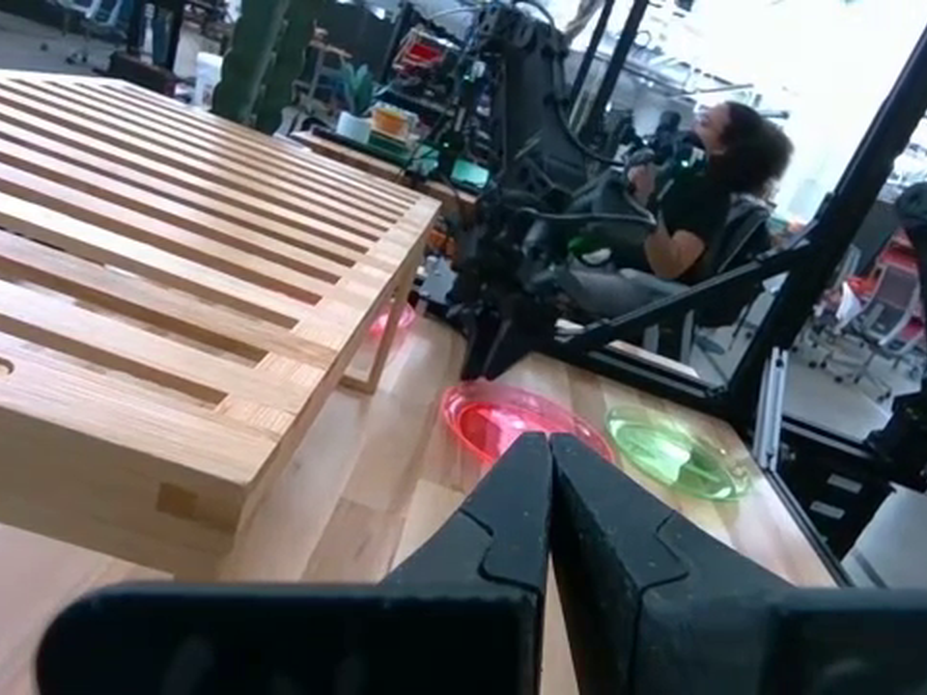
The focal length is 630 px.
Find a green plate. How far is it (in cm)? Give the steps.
Position in the image: (678, 456)
Edges: (606, 417), (744, 494)
Size in the image = √((744 − 606)² + (494 − 417)²) = 158 px
Real size ≈ 16.1 cm
Depth = focal length × real size ÷ size in the image = 630 × 16.1 ÷ 158 = 64.2 cm
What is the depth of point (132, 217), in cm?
23.6
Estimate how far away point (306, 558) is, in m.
0.350
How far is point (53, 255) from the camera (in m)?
0.191
